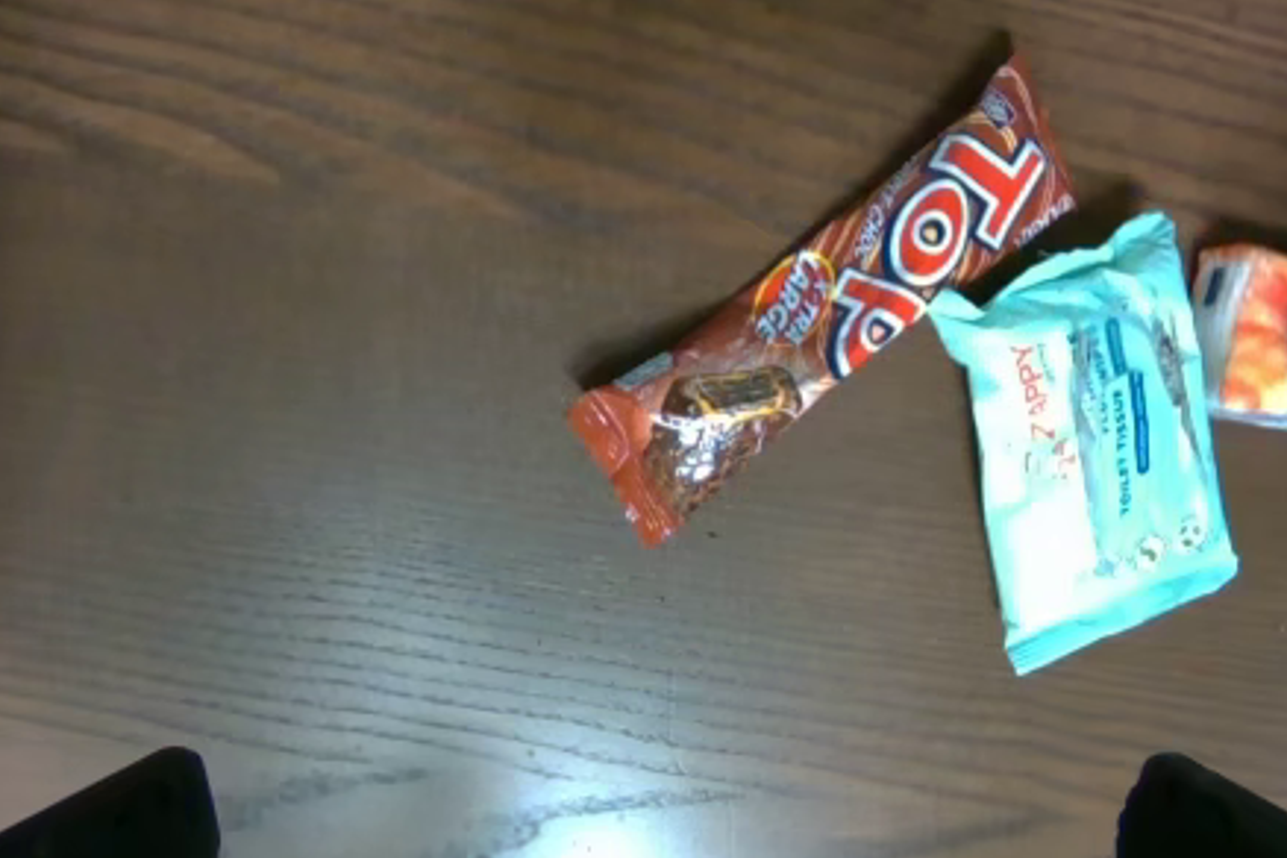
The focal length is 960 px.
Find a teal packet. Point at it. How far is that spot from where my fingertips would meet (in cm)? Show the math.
Where the fingertips would meet: pixel (653, 806), depth ≈ 9.5 cm
Teal packet: pixel (1076, 351), depth ≈ 27.9 cm
Ahead = object depth − fingertip depth = 27.9 − 9.5 = 18.4 cm
Right of the fingertips ≈ 12.2 cm
Down from the fingertips ≈ -6.8 cm
Distance = √(ahead² + right² + down²) = √(18.4² + 12.2² + (-6.8)²) = 23.1 cm
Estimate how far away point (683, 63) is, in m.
0.291
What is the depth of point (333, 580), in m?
0.302
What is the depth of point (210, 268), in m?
0.286
